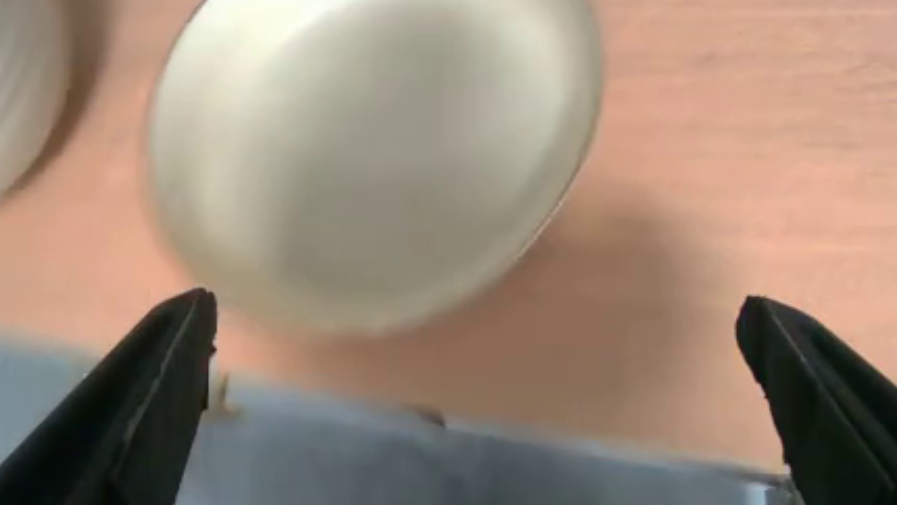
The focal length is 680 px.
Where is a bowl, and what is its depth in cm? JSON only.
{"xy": [376, 103], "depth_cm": 25.3}
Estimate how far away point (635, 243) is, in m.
0.212
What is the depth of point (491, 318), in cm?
21.4
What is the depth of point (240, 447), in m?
1.050
